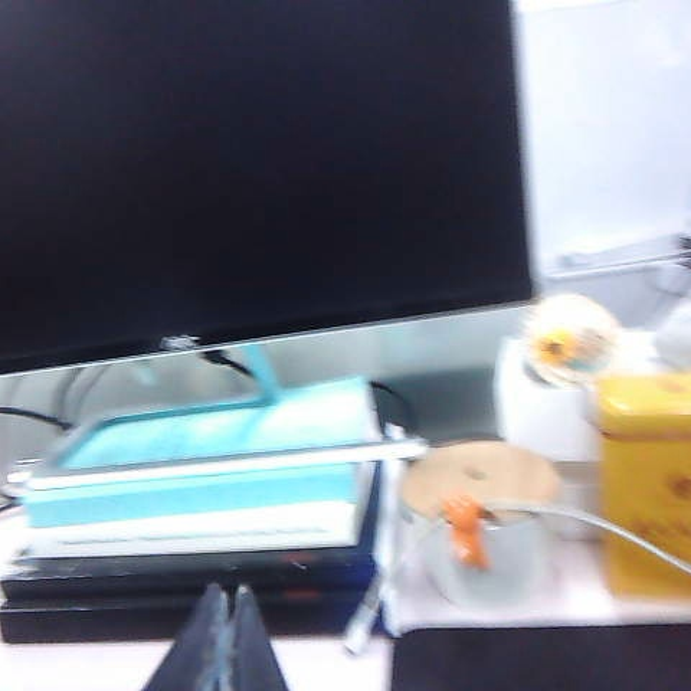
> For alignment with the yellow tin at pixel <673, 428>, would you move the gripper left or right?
right
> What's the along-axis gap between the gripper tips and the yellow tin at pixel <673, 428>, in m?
0.240 m
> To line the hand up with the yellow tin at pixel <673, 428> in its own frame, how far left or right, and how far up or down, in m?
right: 0.221 m / down: 0.158 m
